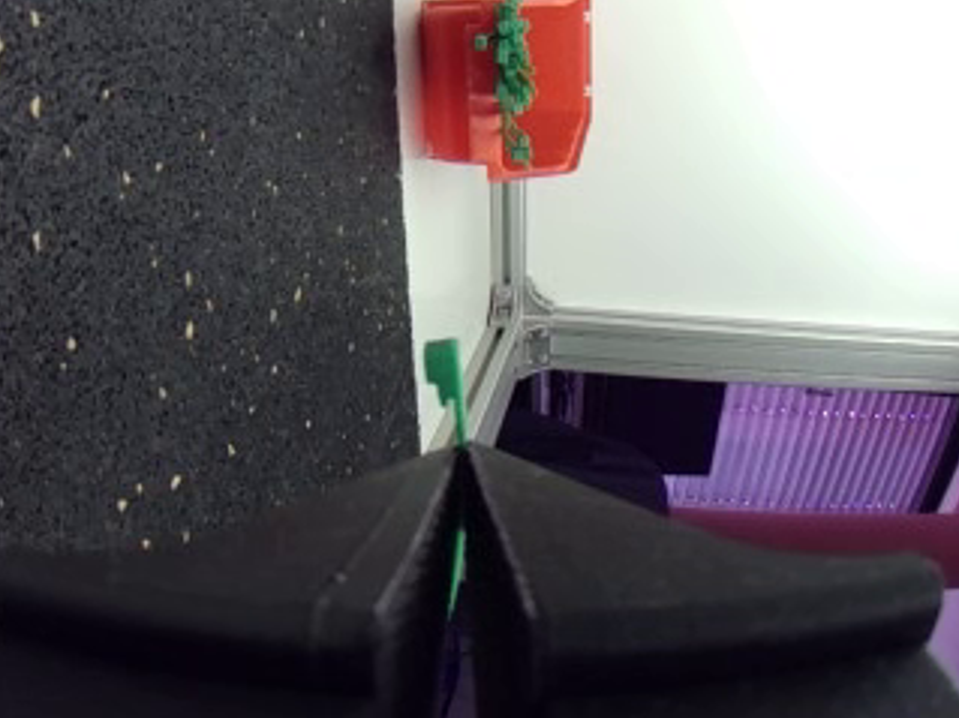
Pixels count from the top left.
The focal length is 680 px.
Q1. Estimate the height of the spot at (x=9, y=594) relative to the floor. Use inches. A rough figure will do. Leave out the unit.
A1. 5

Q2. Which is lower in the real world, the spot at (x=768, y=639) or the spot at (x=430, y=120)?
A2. spot at (x=430, y=120)

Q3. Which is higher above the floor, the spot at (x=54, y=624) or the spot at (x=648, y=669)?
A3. spot at (x=648, y=669)

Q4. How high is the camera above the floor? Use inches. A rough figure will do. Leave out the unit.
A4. 6

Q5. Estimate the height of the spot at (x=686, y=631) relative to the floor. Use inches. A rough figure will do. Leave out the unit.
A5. 6

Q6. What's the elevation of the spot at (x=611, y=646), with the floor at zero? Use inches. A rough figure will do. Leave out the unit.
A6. 6

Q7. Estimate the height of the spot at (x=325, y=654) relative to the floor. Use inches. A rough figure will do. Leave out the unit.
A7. 6

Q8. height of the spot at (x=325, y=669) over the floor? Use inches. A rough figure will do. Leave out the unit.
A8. 6

